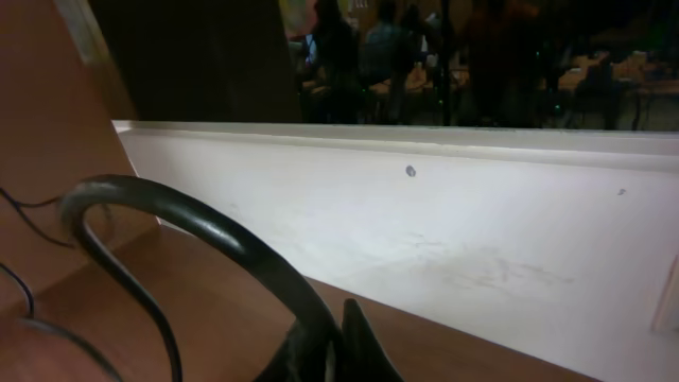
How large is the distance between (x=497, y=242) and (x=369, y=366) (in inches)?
21.29

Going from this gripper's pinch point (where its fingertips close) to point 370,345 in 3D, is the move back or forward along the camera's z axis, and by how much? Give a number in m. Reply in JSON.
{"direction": "back", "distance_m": 0.029}

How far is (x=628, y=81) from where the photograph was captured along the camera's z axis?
1831 millimetres

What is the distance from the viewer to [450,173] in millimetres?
533

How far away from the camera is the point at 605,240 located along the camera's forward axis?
1.468ft

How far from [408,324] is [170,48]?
1165 millimetres

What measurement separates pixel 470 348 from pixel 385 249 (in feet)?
0.770

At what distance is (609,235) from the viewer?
17.42 inches

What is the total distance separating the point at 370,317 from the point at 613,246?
0.453 m

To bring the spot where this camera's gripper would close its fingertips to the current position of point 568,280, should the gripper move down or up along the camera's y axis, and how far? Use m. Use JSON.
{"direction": "down", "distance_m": 0.097}

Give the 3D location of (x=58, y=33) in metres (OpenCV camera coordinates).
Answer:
(-0.785, -0.443, 0.964)

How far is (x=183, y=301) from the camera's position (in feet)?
2.870

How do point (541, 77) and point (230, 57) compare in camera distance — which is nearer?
point (230, 57)

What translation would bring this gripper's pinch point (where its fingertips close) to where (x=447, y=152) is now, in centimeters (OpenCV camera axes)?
(16.9, -9.3, 43.2)

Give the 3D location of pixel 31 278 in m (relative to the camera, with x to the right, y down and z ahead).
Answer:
(-0.881, 0.255, 0.985)

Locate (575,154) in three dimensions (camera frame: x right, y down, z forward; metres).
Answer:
(0.305, -0.046, 0.437)

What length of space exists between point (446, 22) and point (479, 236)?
1.971 metres

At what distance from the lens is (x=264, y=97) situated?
1593 mm

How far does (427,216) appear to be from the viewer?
0.593 metres

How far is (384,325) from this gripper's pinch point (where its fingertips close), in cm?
66.9

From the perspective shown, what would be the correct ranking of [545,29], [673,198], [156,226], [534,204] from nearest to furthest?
[673,198]
[534,204]
[156,226]
[545,29]

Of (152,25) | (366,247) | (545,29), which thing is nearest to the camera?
(366,247)

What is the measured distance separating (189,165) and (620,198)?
95.3cm

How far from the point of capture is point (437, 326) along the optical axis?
68.6 centimetres

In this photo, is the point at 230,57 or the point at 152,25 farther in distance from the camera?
the point at 230,57

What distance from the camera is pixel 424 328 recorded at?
686 millimetres

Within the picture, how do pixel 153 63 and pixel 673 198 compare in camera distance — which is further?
pixel 153 63
